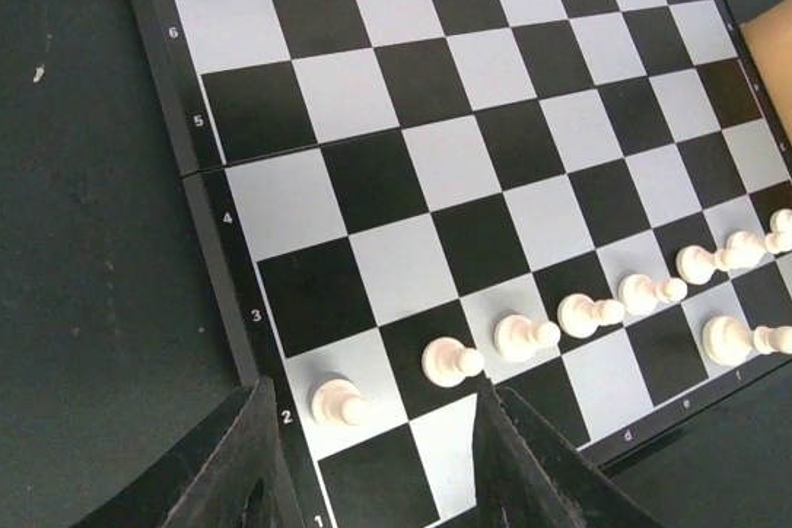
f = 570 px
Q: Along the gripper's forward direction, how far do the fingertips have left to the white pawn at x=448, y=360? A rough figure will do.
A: 72 millimeters
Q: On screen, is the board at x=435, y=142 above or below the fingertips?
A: above
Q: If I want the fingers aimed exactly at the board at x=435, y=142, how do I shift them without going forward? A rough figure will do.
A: right by 20 millimeters / up by 7 millimeters
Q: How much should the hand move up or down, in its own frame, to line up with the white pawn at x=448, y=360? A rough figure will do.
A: down by 47 millimeters
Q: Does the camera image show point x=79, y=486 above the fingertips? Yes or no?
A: no
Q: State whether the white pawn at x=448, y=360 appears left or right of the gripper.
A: right
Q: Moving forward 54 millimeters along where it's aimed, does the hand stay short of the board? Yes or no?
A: yes
